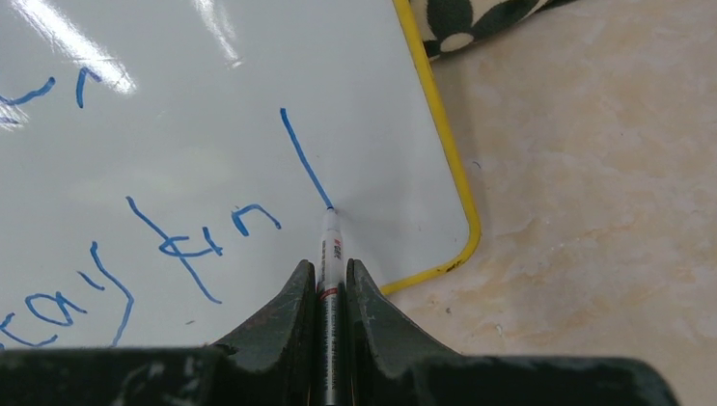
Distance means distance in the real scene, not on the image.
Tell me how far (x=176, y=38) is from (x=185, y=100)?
0.03 metres

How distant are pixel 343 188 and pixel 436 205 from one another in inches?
1.92

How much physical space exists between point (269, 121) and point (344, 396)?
13.3cm

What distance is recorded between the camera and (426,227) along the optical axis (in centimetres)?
22.0

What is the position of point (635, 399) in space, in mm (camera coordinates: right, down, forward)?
(22, 15, 33)

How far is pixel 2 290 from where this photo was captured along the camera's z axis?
0.737 ft

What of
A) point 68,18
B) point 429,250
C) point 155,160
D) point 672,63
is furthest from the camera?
point 672,63

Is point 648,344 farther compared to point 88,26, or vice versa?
point 648,344

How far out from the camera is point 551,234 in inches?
10.17

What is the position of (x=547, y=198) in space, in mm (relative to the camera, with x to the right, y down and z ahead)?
(119, -3, 267)

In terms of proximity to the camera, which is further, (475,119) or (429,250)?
(475,119)

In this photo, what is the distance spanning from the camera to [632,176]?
0.852ft

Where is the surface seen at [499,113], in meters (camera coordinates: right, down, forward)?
(0.099, -0.063, 0.299)

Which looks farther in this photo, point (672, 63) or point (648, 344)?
point (672, 63)

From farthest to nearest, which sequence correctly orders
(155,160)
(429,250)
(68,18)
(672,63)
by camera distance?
(672,63) → (429,250) → (155,160) → (68,18)

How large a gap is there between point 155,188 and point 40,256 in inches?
3.19

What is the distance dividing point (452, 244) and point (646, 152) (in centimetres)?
14.4

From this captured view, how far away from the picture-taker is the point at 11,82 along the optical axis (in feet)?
0.57

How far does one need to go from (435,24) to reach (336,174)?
136 mm

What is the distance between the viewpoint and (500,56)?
12.41 inches

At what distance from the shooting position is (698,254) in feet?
0.78

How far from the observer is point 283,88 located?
0.600ft

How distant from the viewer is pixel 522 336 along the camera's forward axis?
0.24 metres
